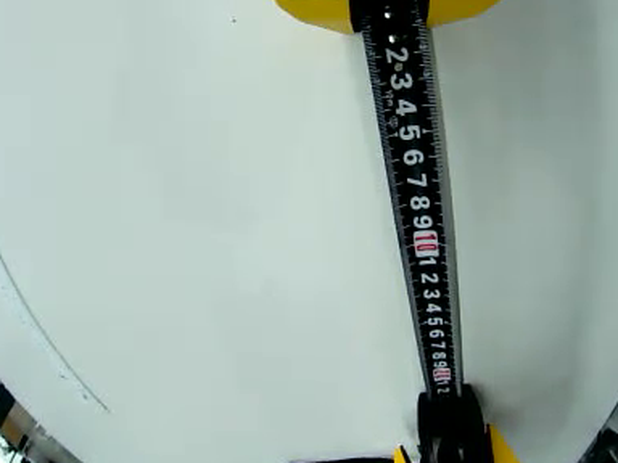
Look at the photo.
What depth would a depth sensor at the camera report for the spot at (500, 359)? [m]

0.187m

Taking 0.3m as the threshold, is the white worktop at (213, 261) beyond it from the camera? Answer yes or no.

No

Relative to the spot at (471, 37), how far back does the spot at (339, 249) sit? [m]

0.054m

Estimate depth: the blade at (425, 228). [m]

0.142m

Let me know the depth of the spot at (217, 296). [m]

0.187m

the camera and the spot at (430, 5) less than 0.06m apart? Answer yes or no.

No

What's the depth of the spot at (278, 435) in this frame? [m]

0.261m

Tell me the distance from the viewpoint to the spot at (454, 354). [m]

0.175m

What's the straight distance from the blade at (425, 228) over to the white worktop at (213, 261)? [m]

0.108m

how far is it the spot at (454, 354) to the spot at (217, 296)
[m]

0.138m

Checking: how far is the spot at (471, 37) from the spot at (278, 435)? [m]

0.313m

